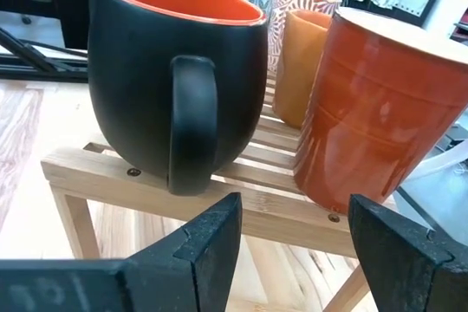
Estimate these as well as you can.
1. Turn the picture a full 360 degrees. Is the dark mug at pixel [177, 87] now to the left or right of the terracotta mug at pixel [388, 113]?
left
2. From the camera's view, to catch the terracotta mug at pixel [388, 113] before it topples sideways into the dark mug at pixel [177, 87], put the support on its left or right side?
left
